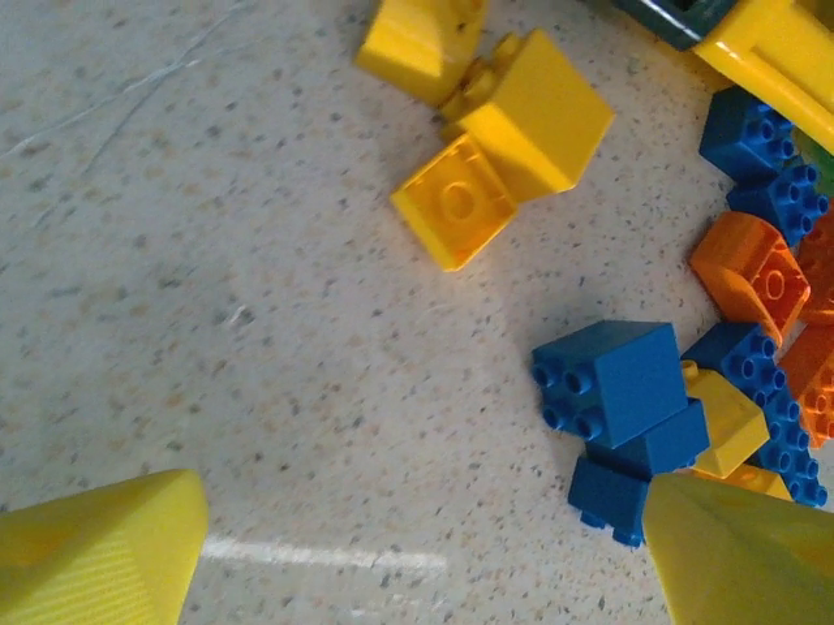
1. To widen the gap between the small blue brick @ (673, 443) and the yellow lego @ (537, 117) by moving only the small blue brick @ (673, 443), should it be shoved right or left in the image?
Right.
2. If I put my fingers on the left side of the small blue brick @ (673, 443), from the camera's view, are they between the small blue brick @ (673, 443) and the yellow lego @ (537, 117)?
Yes.
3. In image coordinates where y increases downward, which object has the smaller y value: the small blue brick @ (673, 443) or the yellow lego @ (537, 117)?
The yellow lego.
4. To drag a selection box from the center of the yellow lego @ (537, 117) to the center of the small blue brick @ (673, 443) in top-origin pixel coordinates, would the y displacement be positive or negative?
Positive.
